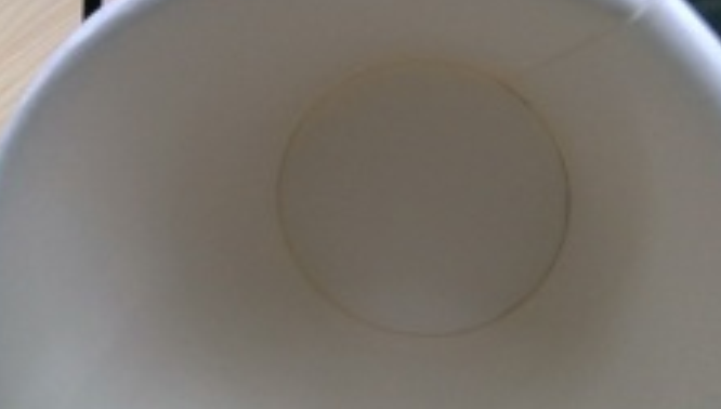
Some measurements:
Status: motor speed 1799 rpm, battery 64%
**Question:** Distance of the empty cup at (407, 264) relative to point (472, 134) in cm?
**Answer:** 2.1 centimetres

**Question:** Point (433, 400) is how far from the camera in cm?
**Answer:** 9.4 centimetres

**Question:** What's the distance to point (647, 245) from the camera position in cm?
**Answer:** 7.4 centimetres

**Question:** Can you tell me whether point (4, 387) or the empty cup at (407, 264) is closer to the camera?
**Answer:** point (4, 387)

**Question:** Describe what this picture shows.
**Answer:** It is a close-up view down into an empty, pale paper cup, with a bit of light wood-like surface visible at the top left.

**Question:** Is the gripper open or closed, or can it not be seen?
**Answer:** It can't be seen

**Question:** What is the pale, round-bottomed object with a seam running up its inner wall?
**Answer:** It looks like a paper cup.

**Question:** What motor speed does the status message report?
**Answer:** 1799 rpm

